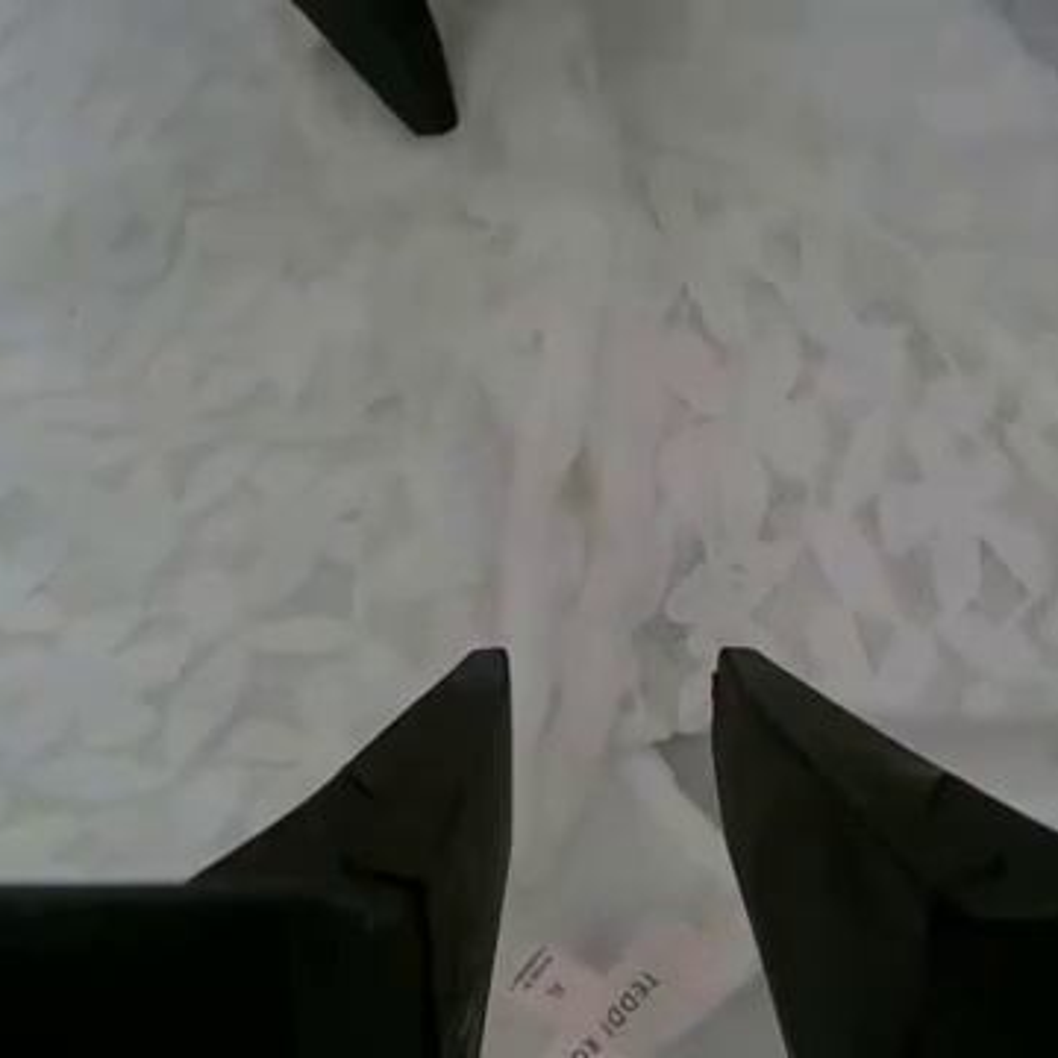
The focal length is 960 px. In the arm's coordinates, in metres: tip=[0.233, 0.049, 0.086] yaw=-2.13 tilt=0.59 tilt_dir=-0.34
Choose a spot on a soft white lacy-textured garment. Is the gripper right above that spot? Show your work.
Soft white lacy-textured garment: at (145, 401)
Going straight down, the gripper lands at: (639, 714)
Offset right in the image ≈ -0.107 m
Offset up in the image ≈ 0.069 m
Image right, in the arm's axes = (cos(yaw), sin(yaw)) = (cos(-2.13), sin(-2.13)) = (-0.531, -0.848)
Image up, in the arm's axes = (-sin(yaw), cos(yaw)) = (0.848, -0.531)
Move = offset right × image right + offset up × image up = -0.107 × (-0.531, -0.848) + 0.069 × (0.848, -0.531) = (0.115, 0.054) m
Goal = tip + move = (0.233, 0.049) + (0.115, 0.054) = (0.348, 0.103) m
Length of the move = √(0.115² + 0.054²) = 0.127 m
Lined up (within 0.02 m)? 0.127 ≥ 0.02, so no
